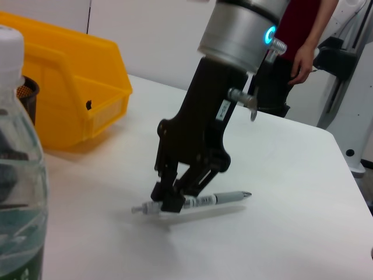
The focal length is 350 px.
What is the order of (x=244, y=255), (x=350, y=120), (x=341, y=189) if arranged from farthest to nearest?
(x=350, y=120)
(x=341, y=189)
(x=244, y=255)

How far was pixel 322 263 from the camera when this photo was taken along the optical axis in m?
0.345

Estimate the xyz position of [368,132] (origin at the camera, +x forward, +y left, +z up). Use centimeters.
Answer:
(195.5, -101.0, 4.8)

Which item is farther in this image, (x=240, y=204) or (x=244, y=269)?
(x=240, y=204)

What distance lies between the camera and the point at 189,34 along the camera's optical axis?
0.794 meters

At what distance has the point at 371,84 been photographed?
185.7 cm

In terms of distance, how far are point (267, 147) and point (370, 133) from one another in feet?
5.314

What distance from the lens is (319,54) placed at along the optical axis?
6.091 feet

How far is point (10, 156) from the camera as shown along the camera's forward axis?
0.472 feet

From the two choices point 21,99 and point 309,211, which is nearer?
point 21,99

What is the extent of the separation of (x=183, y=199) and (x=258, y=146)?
0.301m

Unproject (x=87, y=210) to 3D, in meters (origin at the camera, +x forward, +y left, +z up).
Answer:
(0.338, 0.090, -0.065)

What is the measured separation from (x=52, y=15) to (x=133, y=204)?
25.20 inches

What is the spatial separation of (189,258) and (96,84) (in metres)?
0.293

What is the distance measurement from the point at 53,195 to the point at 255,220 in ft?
0.688

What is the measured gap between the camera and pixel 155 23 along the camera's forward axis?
79.9 cm

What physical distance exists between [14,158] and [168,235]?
20.8cm

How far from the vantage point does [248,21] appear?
0.261 meters

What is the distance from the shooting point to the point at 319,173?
543 mm

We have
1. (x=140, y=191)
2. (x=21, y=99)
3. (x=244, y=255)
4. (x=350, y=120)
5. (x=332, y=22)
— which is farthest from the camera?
(x=350, y=120)

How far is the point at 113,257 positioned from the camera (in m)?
0.291

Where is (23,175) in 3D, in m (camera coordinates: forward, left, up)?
(0.149, 0.066, -0.014)

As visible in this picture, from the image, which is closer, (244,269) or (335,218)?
(244,269)
